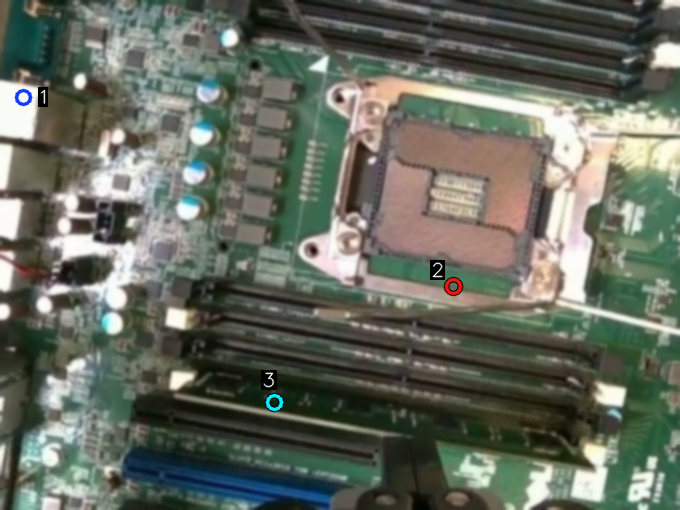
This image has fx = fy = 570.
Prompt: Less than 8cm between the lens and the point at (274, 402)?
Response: nope

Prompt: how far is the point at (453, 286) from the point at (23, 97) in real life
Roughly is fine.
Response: ~15cm

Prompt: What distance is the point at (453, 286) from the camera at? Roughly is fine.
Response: ~21cm

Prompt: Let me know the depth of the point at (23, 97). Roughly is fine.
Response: ~18cm

